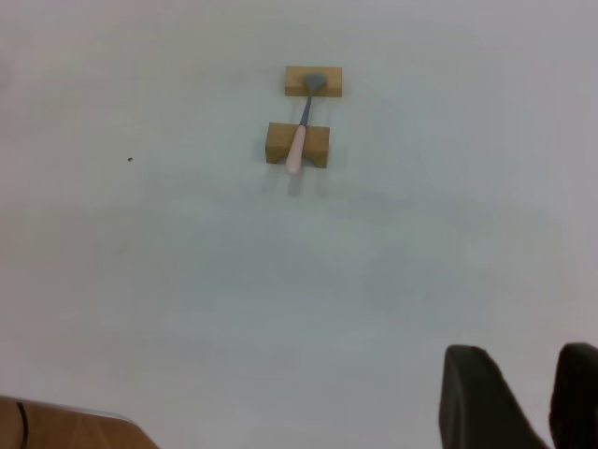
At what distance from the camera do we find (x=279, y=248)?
518 mm

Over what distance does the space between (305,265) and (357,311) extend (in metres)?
0.06

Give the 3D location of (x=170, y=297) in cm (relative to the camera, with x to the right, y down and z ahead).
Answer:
(-10.7, 5.9, 49.3)

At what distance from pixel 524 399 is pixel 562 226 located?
0.564 ft

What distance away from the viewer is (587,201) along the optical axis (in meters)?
0.55

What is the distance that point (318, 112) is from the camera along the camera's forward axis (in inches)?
23.52

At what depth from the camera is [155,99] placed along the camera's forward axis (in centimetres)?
60.2

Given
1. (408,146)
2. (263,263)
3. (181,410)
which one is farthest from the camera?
(408,146)

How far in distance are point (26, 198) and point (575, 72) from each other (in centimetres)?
58.4

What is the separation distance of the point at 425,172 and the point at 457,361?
0.46 metres

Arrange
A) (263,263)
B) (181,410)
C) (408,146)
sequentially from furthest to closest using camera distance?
(408,146) → (263,263) → (181,410)

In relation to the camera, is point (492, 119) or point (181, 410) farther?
point (492, 119)

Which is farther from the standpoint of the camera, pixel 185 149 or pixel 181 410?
pixel 185 149

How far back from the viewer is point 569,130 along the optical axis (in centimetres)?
58.8

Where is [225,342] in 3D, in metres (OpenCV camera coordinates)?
(-0.057, 0.094, 0.474)

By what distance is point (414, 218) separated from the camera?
0.54 metres

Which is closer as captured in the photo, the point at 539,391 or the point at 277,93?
the point at 539,391

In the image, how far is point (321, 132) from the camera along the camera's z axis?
0.55 m

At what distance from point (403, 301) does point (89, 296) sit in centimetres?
27.1

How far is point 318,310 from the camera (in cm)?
48.9

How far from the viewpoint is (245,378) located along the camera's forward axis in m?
0.46

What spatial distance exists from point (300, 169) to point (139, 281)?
186mm

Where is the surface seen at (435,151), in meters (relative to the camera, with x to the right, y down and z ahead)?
(0.142, -0.079, 0.574)
